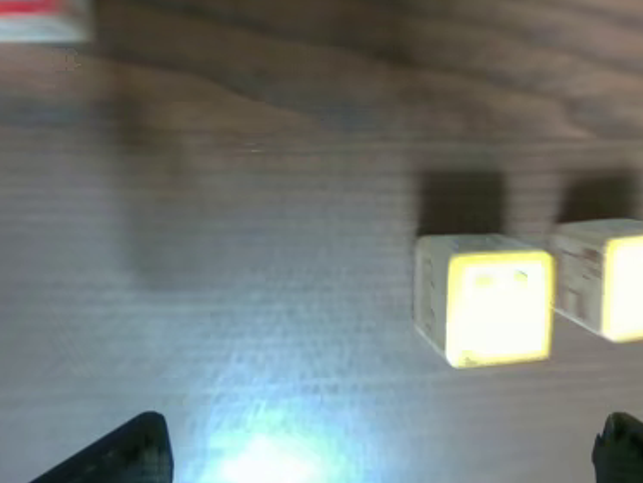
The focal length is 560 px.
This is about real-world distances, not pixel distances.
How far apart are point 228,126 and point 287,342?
2.58 inches

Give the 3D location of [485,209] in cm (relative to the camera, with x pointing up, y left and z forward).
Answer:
(1.0, -5.2, 17.5)

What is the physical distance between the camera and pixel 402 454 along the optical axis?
18.5cm

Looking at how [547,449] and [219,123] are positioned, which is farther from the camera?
[547,449]

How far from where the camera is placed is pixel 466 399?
18.5cm

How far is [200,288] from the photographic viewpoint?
166 mm

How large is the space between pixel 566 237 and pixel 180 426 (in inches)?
5.21

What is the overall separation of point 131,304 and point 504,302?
10.4 cm

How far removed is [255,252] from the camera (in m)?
0.166

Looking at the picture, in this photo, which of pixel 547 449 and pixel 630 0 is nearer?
pixel 630 0

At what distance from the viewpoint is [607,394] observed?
0.636ft

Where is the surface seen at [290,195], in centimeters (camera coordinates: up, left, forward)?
(1.3, 0.9, 16.5)

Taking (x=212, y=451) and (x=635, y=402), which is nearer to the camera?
(x=212, y=451)

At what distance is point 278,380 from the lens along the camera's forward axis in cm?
17.4

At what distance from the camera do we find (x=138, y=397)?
0.168 m

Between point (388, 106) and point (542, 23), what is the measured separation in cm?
5.6

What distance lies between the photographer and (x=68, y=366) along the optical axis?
0.538 ft

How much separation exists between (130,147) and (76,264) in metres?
0.035

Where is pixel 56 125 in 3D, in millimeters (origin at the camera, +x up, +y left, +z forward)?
(30, 68, 153)

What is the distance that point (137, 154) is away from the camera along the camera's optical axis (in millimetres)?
157
